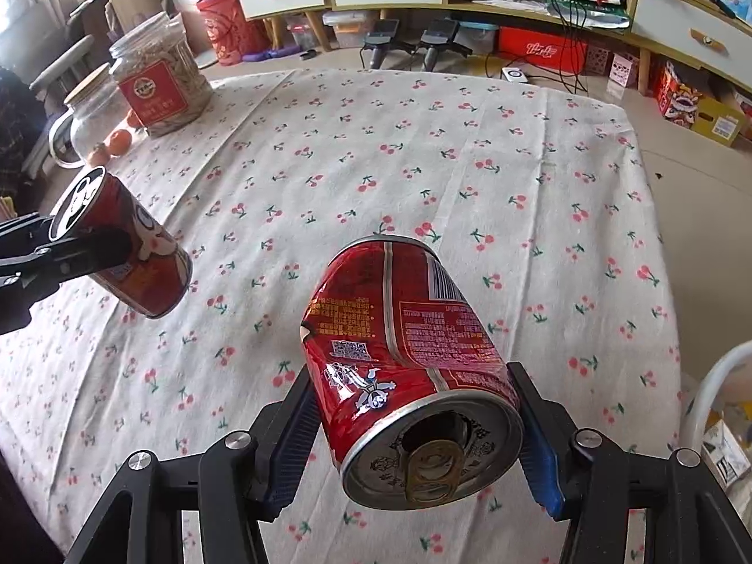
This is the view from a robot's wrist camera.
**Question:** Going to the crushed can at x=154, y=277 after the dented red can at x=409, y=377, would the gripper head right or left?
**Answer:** Left

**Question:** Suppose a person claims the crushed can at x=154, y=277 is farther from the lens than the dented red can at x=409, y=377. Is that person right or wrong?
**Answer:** Right

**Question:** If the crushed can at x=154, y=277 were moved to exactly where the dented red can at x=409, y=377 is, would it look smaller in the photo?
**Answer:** No

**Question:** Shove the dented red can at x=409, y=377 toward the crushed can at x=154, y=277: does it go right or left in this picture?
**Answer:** Left

